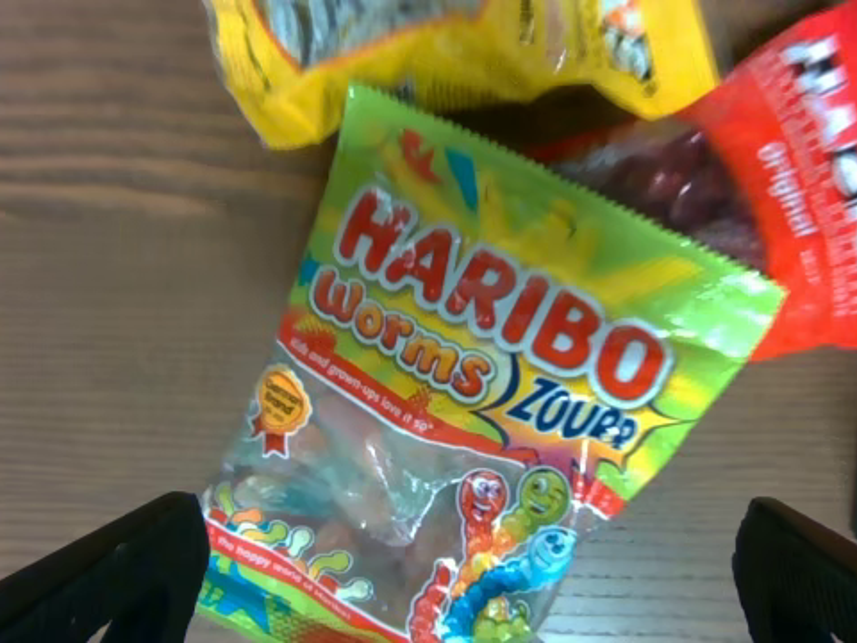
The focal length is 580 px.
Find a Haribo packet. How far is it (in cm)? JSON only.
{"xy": [520, 333], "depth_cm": 17.2}
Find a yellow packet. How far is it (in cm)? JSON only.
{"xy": [465, 54], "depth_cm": 17.6}
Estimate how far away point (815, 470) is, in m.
0.214
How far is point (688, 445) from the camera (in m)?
0.214
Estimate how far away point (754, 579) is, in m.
0.090
